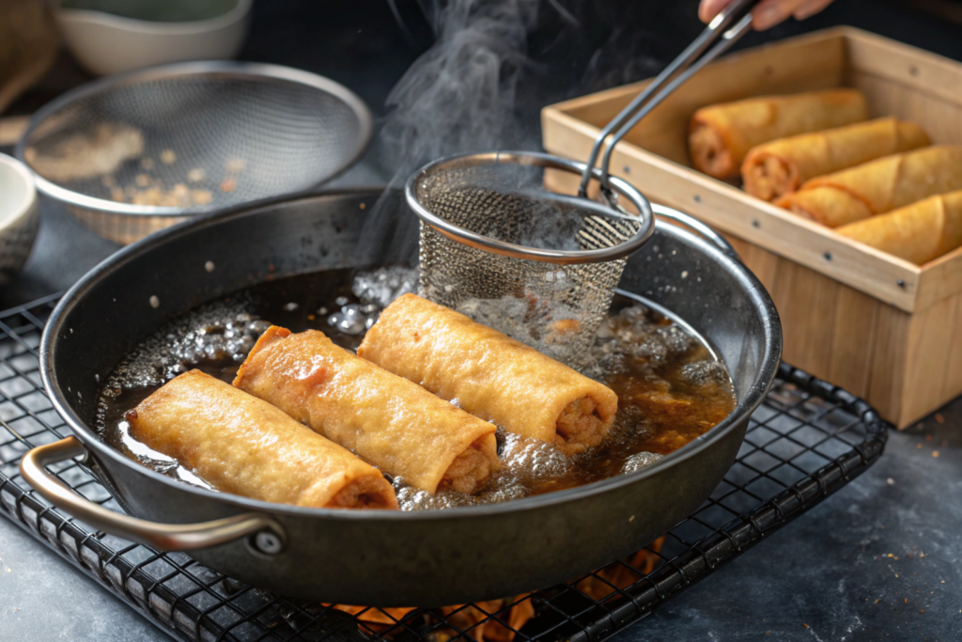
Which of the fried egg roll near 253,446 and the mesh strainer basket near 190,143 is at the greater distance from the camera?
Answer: The mesh strainer basket.
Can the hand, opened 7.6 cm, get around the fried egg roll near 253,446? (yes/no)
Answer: Yes.
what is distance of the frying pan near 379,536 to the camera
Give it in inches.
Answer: 17.2 in.
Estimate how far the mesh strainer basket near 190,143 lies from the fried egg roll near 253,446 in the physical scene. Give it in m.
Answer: 0.373 m.
